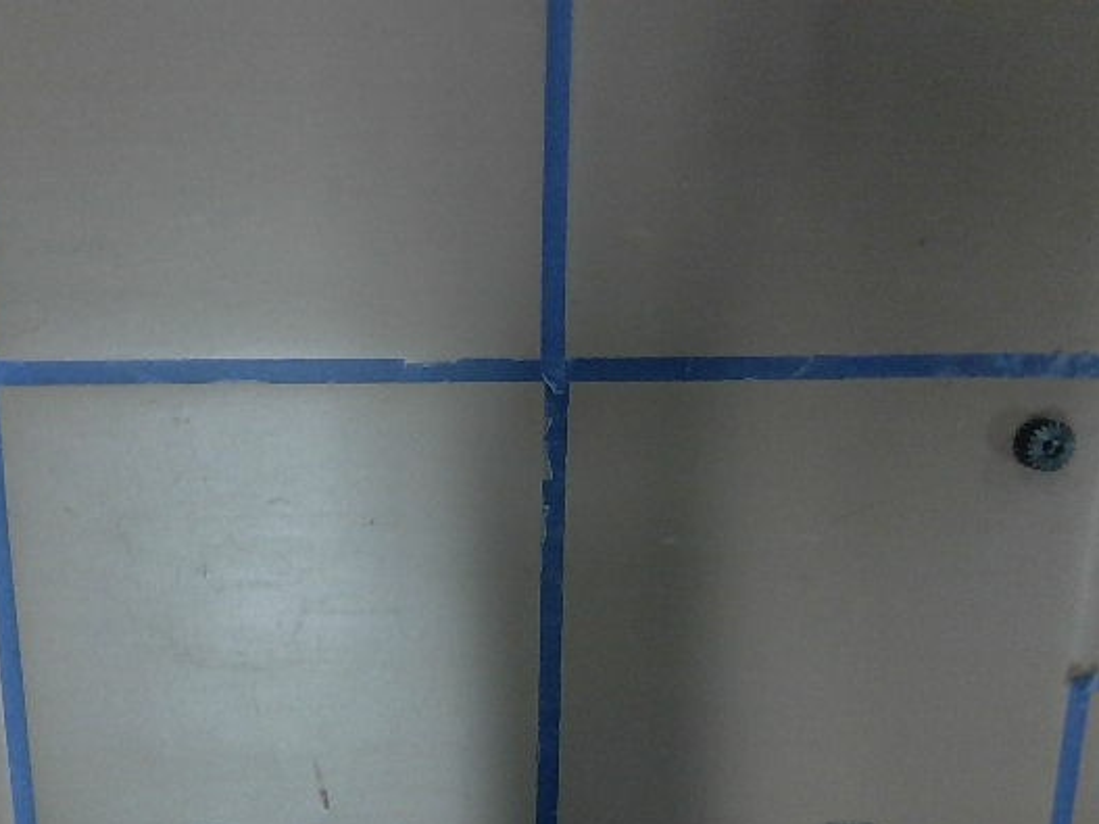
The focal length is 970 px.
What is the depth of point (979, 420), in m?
0.409
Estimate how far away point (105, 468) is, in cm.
41.3
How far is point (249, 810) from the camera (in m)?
0.449
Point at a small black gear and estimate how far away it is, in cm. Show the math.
Pixel: (1045, 439)
Opposite edges: (1044, 418), (1044, 470)
Apparent size = 470 - 418 = 52 px
Actual size ≈ 2.2 cm
Depth = focal length * actual size / apparent size = 970 * 2.2 / 52 = 41.0 cm
